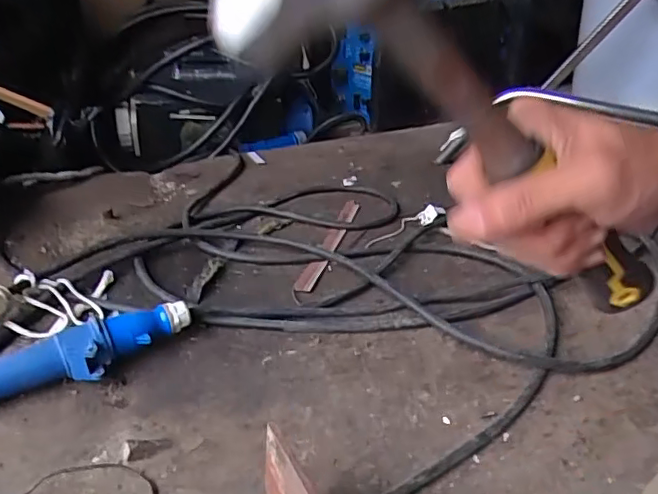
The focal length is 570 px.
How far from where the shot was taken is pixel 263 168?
1171mm

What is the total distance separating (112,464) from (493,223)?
429mm

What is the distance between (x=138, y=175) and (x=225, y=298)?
1.581ft

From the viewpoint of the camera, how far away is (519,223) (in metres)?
0.261

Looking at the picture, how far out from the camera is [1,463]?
51.5 centimetres

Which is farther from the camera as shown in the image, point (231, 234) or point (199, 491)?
point (231, 234)

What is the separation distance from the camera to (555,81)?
4.167ft

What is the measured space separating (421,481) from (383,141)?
38.29 inches

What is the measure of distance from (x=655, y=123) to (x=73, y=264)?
0.934 m

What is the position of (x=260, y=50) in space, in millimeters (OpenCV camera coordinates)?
(-24, -69, 200)

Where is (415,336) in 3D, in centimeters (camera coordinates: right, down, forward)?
(10.4, 10.8, 68.4)

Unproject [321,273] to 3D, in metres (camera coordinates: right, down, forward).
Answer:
(-0.011, 0.037, 0.802)

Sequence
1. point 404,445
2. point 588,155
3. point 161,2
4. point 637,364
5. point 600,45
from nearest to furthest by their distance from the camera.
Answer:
point 588,155, point 404,445, point 637,364, point 600,45, point 161,2

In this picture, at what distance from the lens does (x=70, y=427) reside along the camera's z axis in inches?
21.90

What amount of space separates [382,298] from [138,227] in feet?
1.397

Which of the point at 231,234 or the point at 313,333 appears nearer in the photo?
the point at 313,333

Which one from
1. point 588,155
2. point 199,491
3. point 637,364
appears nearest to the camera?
point 588,155

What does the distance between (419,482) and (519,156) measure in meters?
0.342

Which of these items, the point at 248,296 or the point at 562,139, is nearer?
the point at 562,139

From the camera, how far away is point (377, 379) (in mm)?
619

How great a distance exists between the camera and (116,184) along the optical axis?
110.2 cm

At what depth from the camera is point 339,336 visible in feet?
2.240

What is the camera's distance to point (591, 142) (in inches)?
10.20
